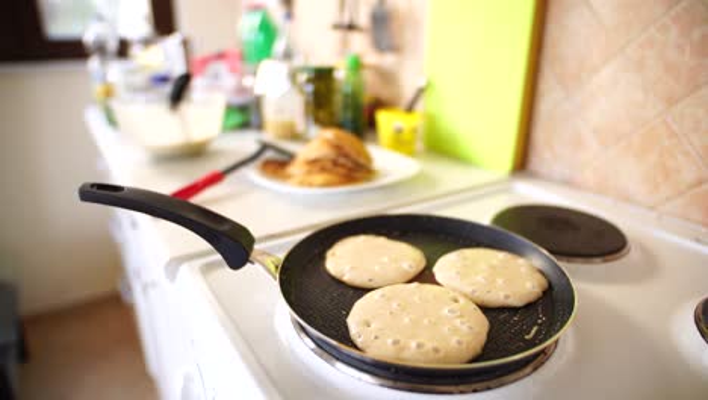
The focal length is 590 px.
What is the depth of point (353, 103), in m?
1.165
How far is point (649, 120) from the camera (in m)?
0.797
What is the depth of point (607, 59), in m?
0.826
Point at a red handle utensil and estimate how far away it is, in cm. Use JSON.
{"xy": [224, 171], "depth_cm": 93.3}
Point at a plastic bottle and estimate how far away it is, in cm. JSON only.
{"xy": [353, 97], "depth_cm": 115.9}
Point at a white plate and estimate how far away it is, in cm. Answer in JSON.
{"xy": [381, 165], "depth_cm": 98.7}
